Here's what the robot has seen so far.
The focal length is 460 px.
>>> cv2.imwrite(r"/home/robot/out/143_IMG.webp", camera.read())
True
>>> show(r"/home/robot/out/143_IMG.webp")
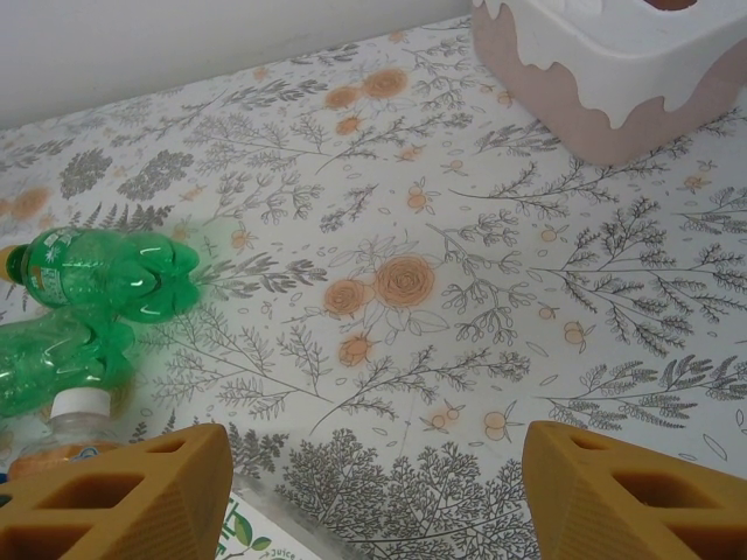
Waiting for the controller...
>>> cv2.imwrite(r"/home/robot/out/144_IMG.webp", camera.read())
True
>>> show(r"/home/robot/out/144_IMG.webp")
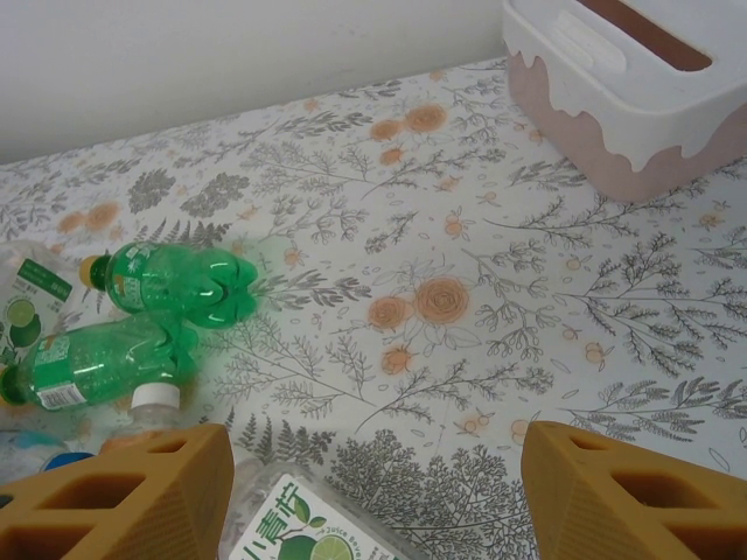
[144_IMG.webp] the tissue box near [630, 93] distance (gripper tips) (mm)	287
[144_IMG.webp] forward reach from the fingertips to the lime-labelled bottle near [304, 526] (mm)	90
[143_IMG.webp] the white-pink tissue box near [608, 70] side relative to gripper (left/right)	right
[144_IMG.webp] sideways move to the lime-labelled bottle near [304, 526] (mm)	left: 38
